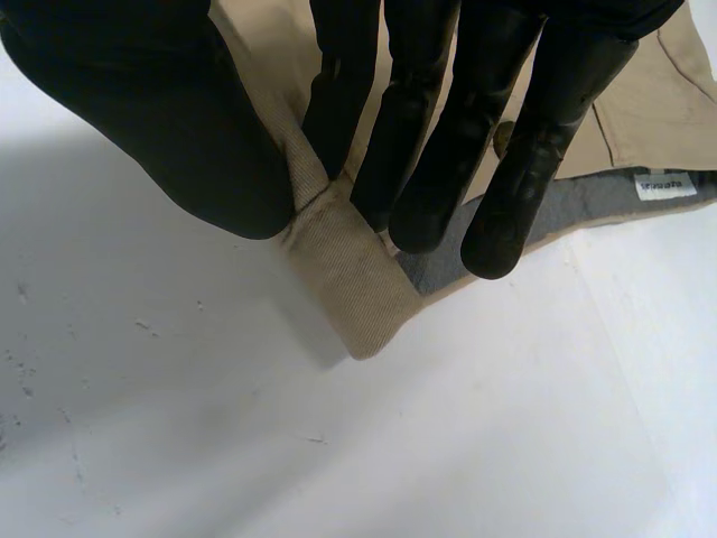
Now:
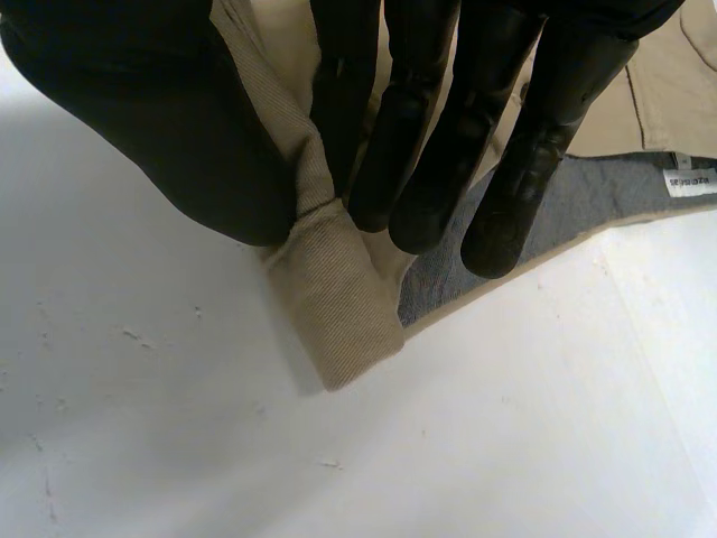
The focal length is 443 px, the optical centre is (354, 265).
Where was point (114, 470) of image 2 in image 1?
[131, 440]
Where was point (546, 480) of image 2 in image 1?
[515, 458]
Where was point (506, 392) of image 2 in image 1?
[480, 379]
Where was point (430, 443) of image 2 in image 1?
[409, 423]
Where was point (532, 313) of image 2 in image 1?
[505, 308]
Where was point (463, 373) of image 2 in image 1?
[439, 361]
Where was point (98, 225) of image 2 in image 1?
[115, 230]
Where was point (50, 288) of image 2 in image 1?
[75, 284]
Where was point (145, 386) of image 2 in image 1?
[156, 369]
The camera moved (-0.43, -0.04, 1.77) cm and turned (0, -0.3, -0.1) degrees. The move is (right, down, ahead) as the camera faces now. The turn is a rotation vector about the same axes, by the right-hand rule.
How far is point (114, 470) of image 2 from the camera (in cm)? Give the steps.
Same point in image 1: (131, 440)
Lens distortion: small
Corrected for the turn = (131, 440) rotated by (0, 0.3, 0.1) degrees = (134, 439)
Parallax in y = 439 − 470 = -31 px
Pixels from centre = 439 − 265 = 174 px
Depth = (focal length × move down − pixels from centre × move ahead) ÷ parallax = (443 × (-0.04) − 174 × 1.77) ÷ (-31) = (-17.72 − 307.98) ÷ (-31) = -325.7 ÷ (-31) = 10.5 cm
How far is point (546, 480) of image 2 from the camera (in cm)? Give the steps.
Same point in image 1: (515, 458)
Lens distortion: small
Corrected for the turn = (515, 458) rotated by (0, 0.3, 0.1) degrees = (517, 459)
Parallax in x = 517 − 546 = -29 px
Pixels from centre = 517 − 354 = 163 px
Depth = (focal length × move right − pixels from centre × move ahead) ÷ parallax = (443 × (-0.43) − 163 × 1.77) ÷ (-29) = (-190.49 − 288.51) ÷ (-29) = -479 ÷ (-29) = 16.5 cm
